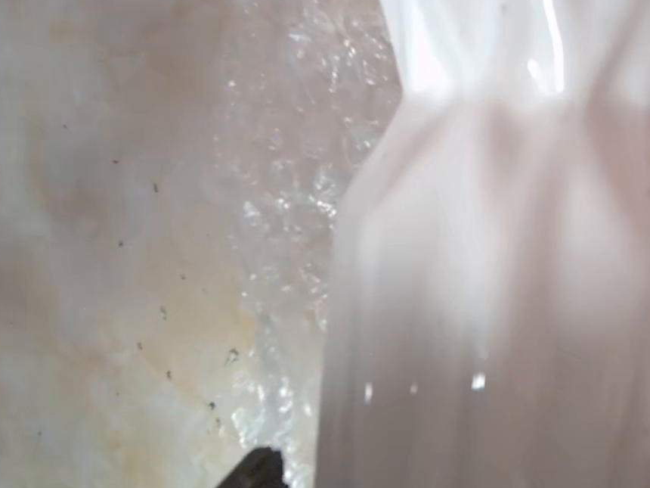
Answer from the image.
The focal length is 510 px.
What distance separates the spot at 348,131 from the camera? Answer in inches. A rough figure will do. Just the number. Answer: 5
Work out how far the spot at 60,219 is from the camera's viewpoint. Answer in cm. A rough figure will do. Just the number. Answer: 22
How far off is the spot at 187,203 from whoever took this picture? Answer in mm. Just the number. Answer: 180
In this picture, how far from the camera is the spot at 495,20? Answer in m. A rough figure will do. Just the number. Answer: 0.07
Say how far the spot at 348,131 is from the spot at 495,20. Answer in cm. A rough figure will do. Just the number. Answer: 7
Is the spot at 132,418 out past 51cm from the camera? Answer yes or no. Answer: no
